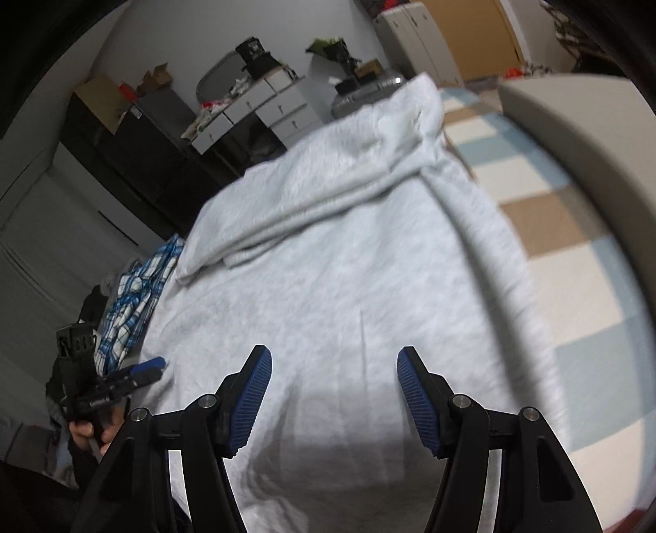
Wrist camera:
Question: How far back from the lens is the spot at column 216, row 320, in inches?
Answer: 11.2

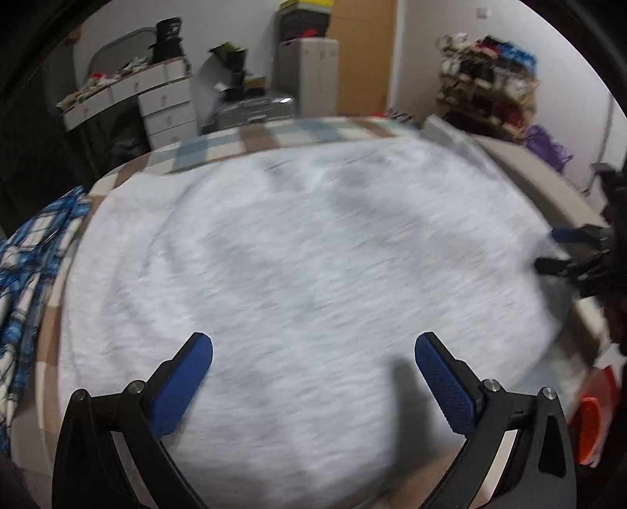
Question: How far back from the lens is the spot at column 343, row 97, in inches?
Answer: 72.5

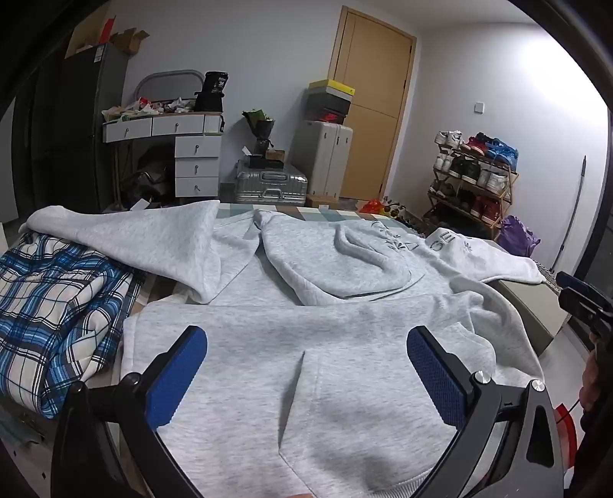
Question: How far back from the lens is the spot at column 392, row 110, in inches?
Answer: 82.2

